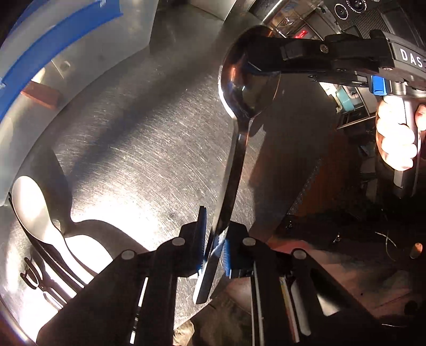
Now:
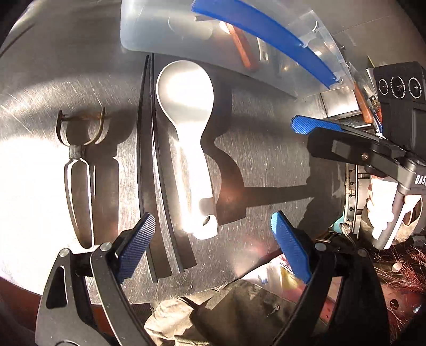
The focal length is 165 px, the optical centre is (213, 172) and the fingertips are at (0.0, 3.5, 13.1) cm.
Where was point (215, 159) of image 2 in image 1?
[85, 232]
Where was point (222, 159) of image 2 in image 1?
[89, 226]
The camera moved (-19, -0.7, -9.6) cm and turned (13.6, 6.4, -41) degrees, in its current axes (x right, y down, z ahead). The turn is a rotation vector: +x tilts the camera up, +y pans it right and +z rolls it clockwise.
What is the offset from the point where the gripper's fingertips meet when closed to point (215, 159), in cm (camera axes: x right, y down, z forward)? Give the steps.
In image 1: (85, 232)
Lens distortion: too large to triangulate
Depth: about 20.8 cm
Right of the camera = (x - centre x) * depth / focal length = (215 - 213) * 20.8 / 165 = 0.3 cm
Down from the camera = (y - centre y) * depth / focal length = (159 - 172) * 20.8 / 165 = -1.6 cm
Offset = (right, down, depth) - fingertips = (0.3, -1.6, 20.8) - (0.0, 3.5, 13.1) = (0.3, -5.1, 7.7) cm
Would closing now pinch that exact spot? no
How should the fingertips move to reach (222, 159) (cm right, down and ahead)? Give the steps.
In image 1: (89, 226)
Lens distortion: too large to triangulate
Depth: about 21.4 cm
Right of the camera = (x - centre x) * depth / focal length = (222 - 213) * 21.4 / 165 = 1.2 cm
Down from the camera = (y - centre y) * depth / focal length = (159 - 172) * 21.4 / 165 = -1.7 cm
Offset = (right, down, depth) - fingertips = (1.2, -1.7, 21.4) - (0.0, 3.5, 13.1) = (1.2, -5.2, 8.3) cm
Would closing now pinch that exact spot? no
